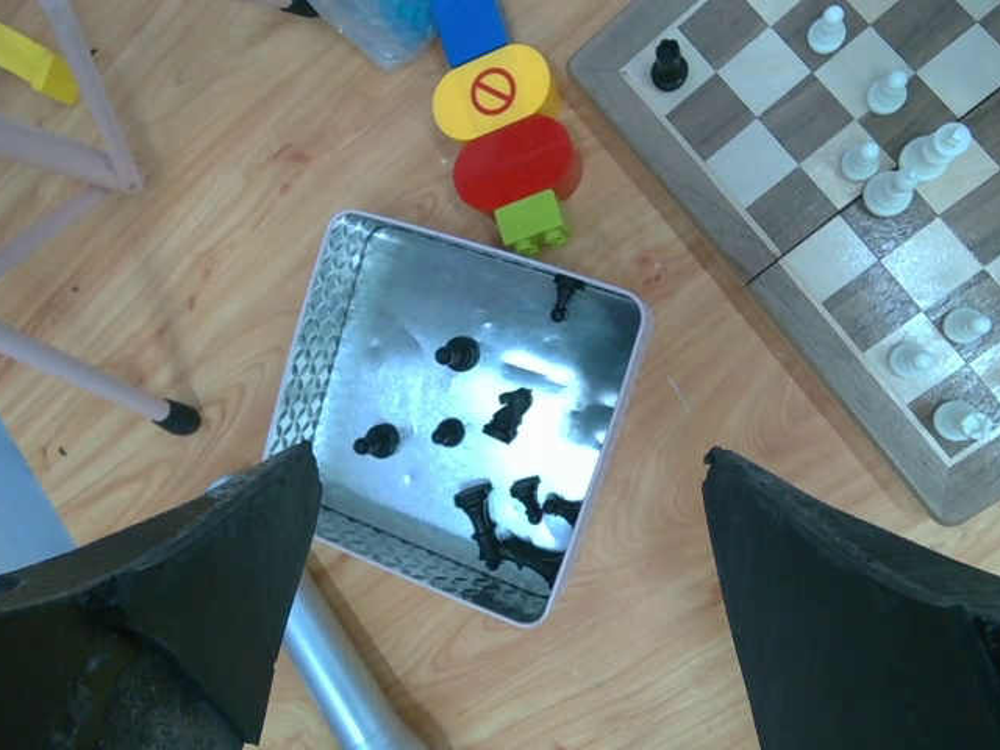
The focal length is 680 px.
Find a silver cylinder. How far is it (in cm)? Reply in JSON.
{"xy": [350, 696], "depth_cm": 37.2}
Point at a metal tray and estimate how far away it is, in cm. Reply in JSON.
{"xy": [414, 288], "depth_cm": 38.6}
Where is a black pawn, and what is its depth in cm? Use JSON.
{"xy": [672, 66], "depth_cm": 30.8}
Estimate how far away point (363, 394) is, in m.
0.40
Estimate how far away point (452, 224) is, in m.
0.38
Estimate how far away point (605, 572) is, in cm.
36.7
